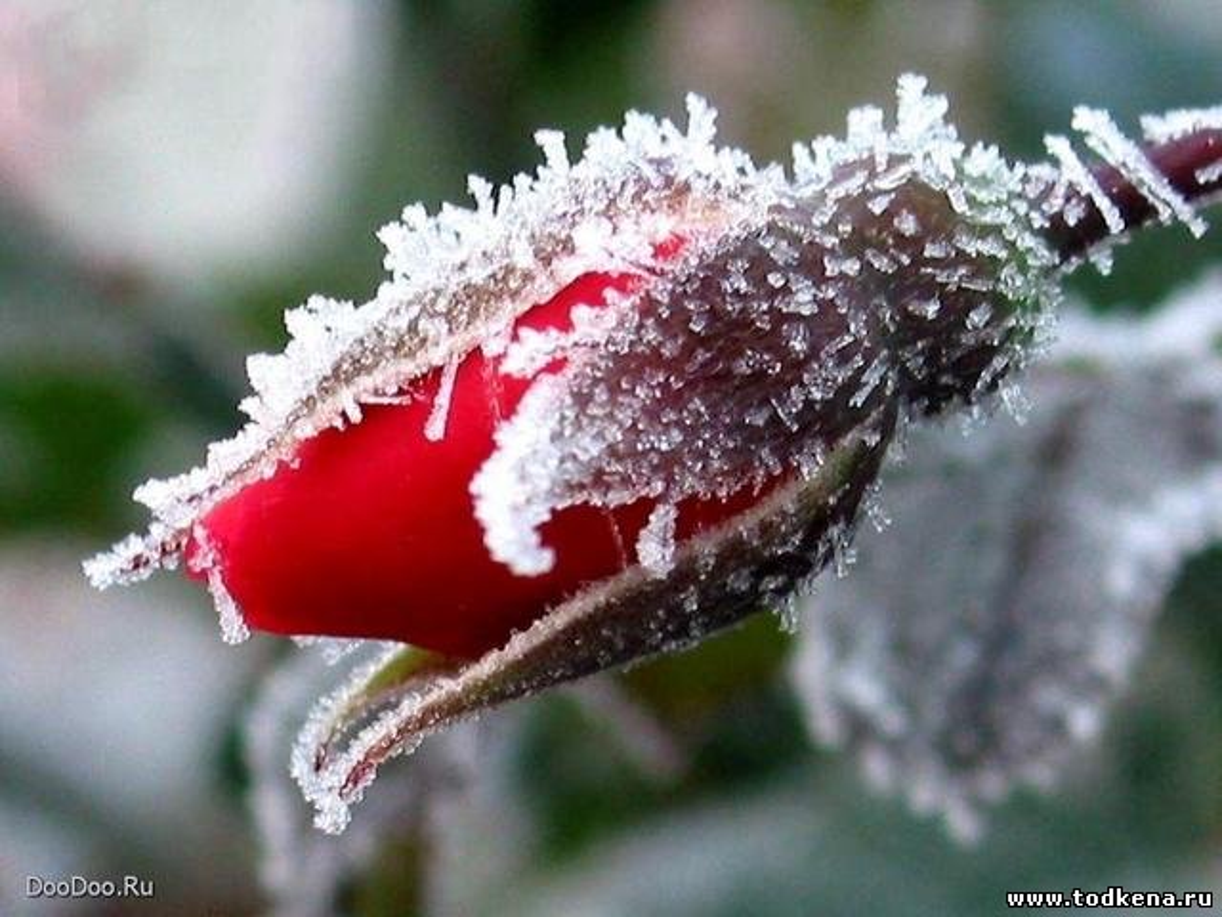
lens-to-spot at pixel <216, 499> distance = 8 cm
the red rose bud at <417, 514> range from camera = 8 cm
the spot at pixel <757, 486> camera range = 8 cm
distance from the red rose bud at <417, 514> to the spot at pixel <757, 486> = 1 cm
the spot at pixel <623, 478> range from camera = 8 cm
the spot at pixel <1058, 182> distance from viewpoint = 9 cm
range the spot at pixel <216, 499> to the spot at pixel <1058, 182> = 3 cm
